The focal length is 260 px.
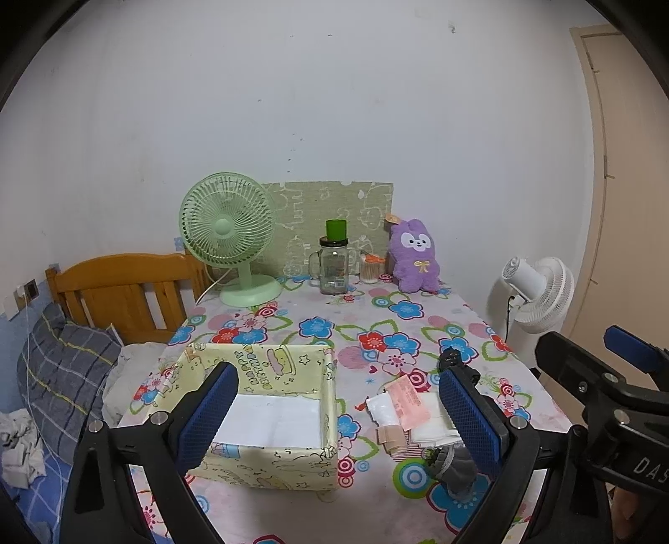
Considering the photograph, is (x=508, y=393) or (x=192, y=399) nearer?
(x=192, y=399)

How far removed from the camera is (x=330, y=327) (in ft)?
1.716

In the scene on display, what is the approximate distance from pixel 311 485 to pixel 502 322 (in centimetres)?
104.8

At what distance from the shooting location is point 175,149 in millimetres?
563

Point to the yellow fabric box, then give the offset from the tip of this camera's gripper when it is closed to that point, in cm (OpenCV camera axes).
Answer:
[267,415], offset (-9.2, 12.8, 17.4)

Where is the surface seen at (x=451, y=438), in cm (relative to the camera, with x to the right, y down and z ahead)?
(13.7, 17.5, 25.1)

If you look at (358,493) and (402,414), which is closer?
(358,493)

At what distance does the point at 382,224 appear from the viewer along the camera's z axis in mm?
737

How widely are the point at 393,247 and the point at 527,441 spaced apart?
67.3cm

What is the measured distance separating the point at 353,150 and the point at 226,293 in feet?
1.701

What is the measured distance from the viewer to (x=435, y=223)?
74.7 centimetres

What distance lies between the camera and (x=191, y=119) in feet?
1.746

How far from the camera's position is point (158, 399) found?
21.0 centimetres

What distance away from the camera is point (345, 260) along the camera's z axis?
63.3 centimetres

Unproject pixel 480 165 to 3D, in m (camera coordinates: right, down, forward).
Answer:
(0.467, -0.414, 0.672)

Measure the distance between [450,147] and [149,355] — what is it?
1.035 meters

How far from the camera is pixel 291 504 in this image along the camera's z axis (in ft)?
0.659

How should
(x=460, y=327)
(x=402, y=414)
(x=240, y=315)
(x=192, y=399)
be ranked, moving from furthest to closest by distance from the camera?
(x=240, y=315)
(x=460, y=327)
(x=402, y=414)
(x=192, y=399)
